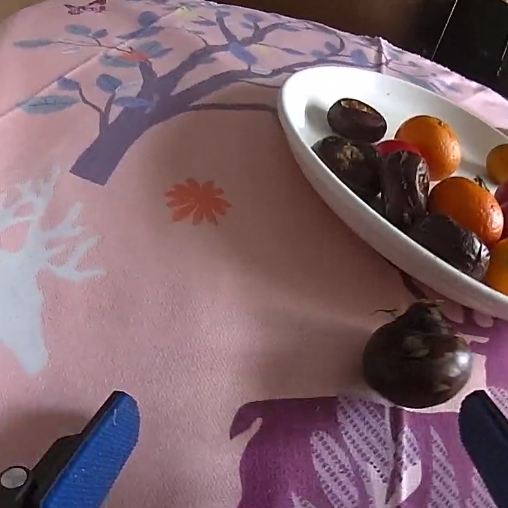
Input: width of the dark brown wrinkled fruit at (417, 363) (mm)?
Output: Around 35 mm
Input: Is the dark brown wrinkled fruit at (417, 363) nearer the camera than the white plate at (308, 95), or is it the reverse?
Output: The dark brown wrinkled fruit
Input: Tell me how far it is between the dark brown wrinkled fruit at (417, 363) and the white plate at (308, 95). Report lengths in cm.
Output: Around 19.9 cm
